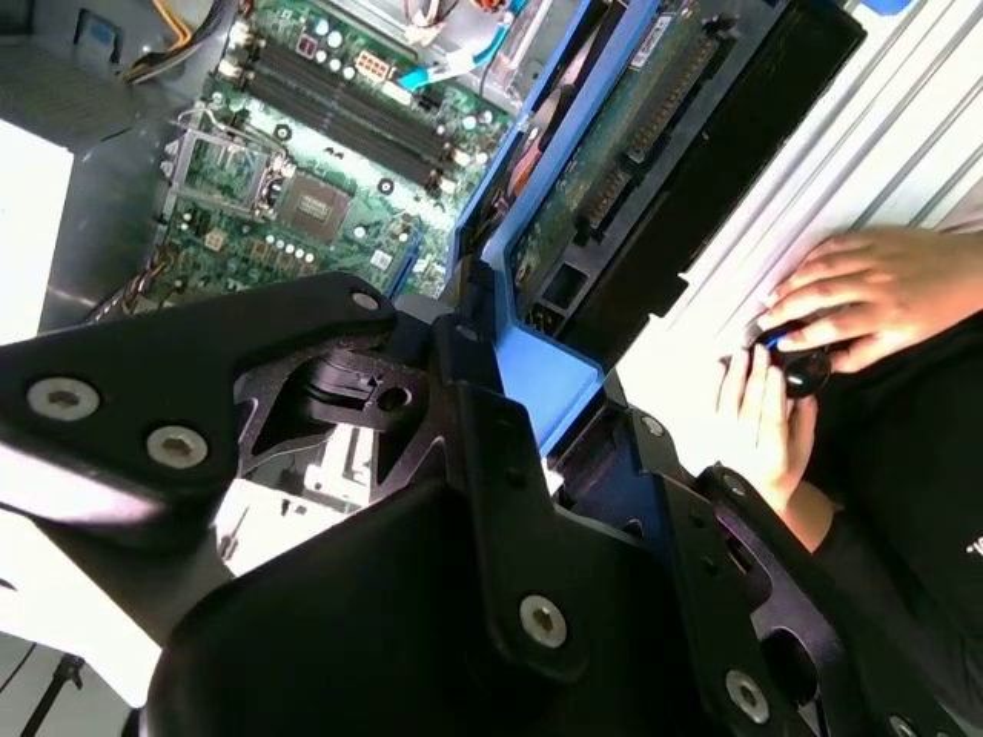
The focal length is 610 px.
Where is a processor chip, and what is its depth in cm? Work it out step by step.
Location: (315, 206)
Endpoints: (286, 193), (341, 221)
Apparent size = √((341 − 286)² + (221 − 193)²) = 62 px
True size ≈ 4.1 cm
Distance from the camera = focal length × true size ÷ apparent size = 610 × 4.1 ÷ 62 = 40.3 cm
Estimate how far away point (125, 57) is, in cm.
37.9
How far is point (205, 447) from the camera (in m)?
0.069
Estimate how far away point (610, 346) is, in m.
0.135
